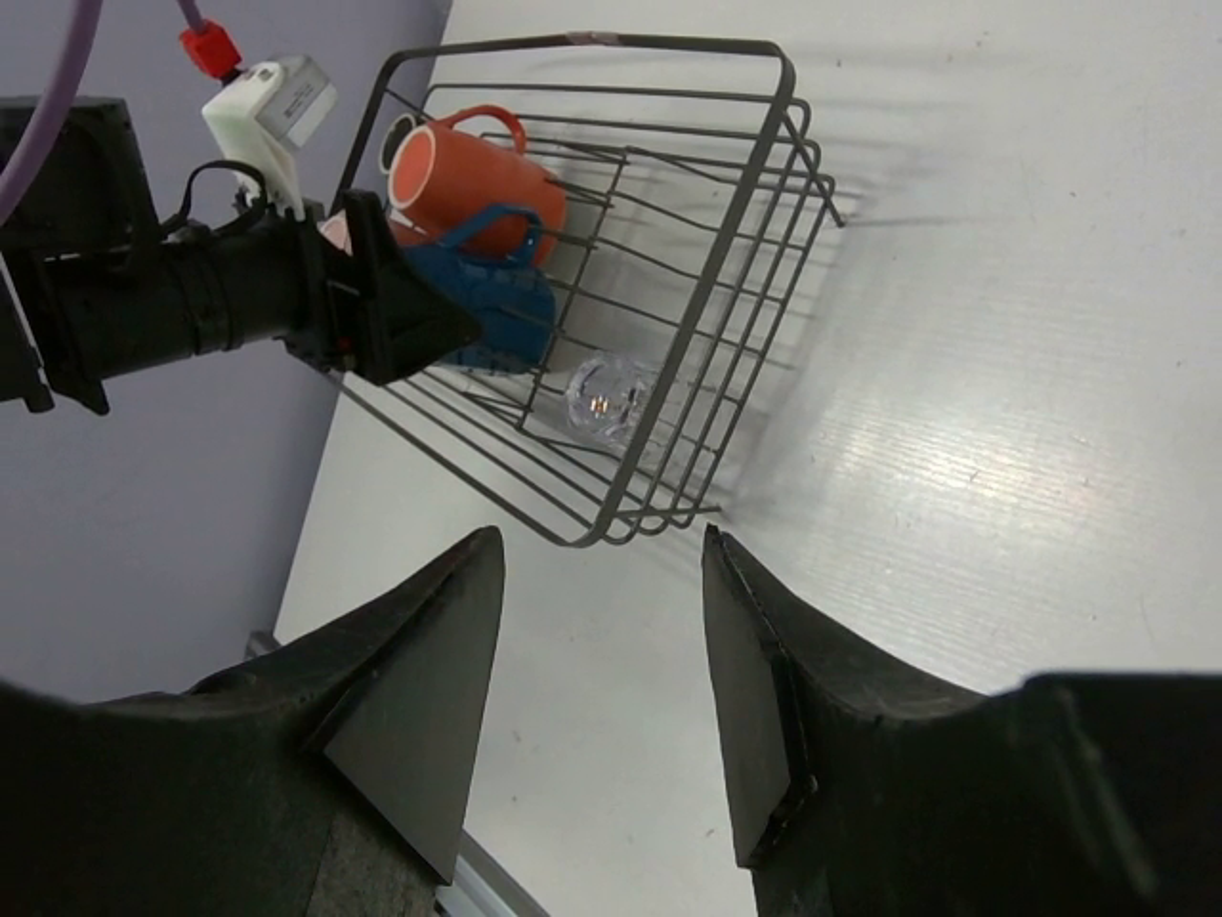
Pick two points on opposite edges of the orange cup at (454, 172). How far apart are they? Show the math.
Real size ≈ 10.5 cm
Opposite edges: (388, 178), (541, 166)
Apparent size = √((541 − 388)² + (178 − 166)²) = 153 px
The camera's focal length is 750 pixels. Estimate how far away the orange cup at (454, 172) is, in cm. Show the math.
Depth = focal length × real size / apparent size = 750 × 10.5 / 153 = 51.5 cm
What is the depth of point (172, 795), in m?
0.049
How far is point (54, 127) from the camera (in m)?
0.284
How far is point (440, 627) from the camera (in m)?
0.101
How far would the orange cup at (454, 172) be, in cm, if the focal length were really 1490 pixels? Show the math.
Depth = focal length × real size / apparent size = 1490 × 10.5 / 153 = 102.3 cm
